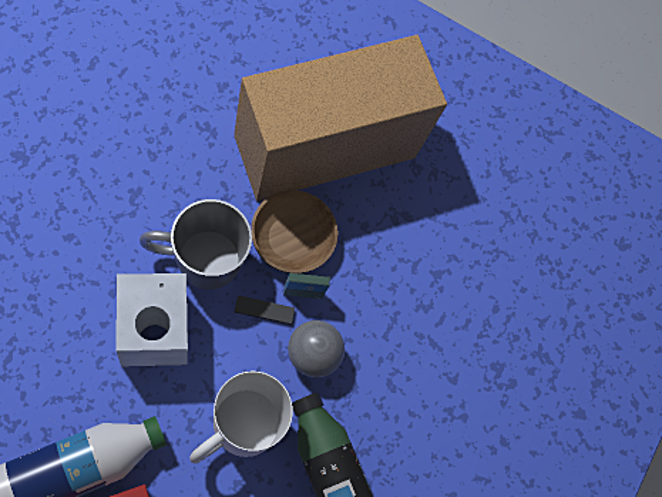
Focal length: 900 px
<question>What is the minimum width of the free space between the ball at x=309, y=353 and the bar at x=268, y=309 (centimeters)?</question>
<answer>1.5</answer>
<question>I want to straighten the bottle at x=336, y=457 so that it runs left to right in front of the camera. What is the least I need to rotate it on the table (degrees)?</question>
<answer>67</answer>
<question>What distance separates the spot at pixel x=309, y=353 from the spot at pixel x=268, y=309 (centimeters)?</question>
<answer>7.9</answer>
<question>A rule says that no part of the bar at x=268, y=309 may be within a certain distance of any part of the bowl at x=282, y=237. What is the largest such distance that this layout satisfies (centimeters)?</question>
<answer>3.3</answer>
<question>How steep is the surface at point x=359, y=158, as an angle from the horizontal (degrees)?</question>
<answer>90</answer>
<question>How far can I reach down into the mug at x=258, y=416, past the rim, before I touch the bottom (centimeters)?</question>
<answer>8.4</answer>
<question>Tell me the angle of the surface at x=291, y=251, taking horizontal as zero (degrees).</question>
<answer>1</answer>
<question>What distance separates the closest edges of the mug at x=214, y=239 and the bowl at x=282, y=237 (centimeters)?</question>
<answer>1.1</answer>
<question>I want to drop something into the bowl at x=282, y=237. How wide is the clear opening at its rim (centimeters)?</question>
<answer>8.5</answer>
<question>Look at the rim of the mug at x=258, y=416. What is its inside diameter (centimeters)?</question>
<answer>6.9</answer>
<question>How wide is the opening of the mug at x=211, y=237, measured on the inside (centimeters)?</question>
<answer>7.4</answer>
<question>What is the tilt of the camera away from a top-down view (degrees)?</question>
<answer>21</answer>
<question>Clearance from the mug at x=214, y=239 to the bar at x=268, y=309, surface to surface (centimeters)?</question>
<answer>1.6</answer>
